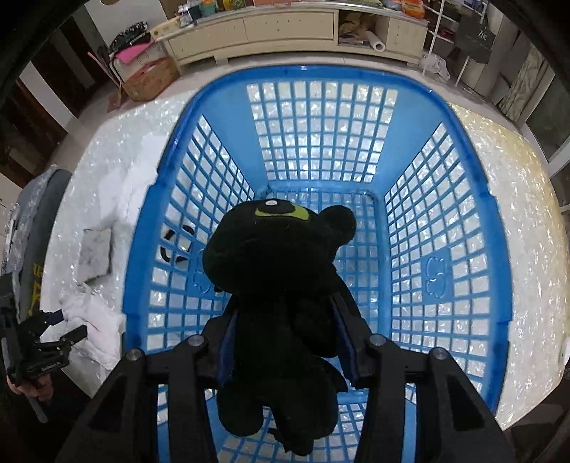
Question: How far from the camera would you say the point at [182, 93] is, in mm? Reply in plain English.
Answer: Looks like 335 mm.

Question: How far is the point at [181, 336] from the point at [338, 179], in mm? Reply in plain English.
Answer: approx 194 mm

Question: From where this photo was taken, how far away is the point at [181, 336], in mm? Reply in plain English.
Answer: Somewhere near 125 mm.

